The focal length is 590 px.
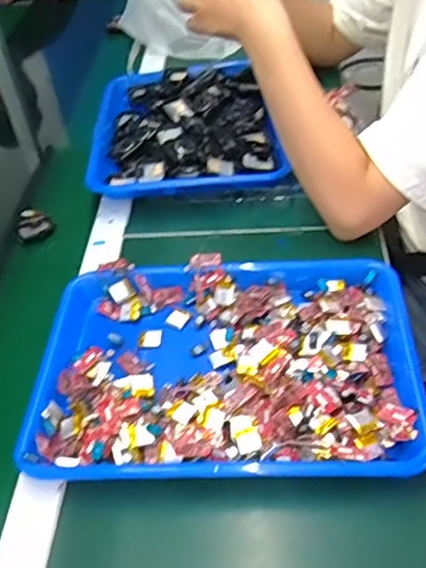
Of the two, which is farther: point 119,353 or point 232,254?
point 232,254

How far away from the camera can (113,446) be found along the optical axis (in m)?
0.465

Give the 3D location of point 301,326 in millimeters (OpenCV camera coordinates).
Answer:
(83, 42, 549)

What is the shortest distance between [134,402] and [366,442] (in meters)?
0.191

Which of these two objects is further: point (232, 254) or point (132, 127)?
point (132, 127)

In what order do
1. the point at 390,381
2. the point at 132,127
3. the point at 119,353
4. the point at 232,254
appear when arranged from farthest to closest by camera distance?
the point at 132,127 → the point at 232,254 → the point at 119,353 → the point at 390,381

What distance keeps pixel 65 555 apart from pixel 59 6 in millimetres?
1692

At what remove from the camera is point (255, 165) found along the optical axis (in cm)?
74.0

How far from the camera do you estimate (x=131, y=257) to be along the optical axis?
709 mm

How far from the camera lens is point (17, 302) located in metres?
0.671

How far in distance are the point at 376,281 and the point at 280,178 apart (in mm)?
206

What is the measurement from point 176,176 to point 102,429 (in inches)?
14.16

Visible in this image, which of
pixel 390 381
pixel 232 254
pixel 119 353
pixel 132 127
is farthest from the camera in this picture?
pixel 132 127

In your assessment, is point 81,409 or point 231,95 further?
point 231,95

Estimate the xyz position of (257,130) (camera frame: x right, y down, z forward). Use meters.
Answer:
(0.058, -0.195, 0.811)

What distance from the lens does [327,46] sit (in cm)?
95.0

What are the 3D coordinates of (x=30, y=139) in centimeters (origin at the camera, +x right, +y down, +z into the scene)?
(-45.7, -35.0, 156.7)

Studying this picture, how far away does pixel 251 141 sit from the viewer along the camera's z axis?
0.798 metres

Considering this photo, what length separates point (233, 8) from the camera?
645 millimetres

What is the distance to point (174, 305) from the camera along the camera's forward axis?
0.603 m

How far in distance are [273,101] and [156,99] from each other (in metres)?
0.283

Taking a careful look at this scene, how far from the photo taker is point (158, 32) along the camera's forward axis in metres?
1.098

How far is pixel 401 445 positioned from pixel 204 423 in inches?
6.16
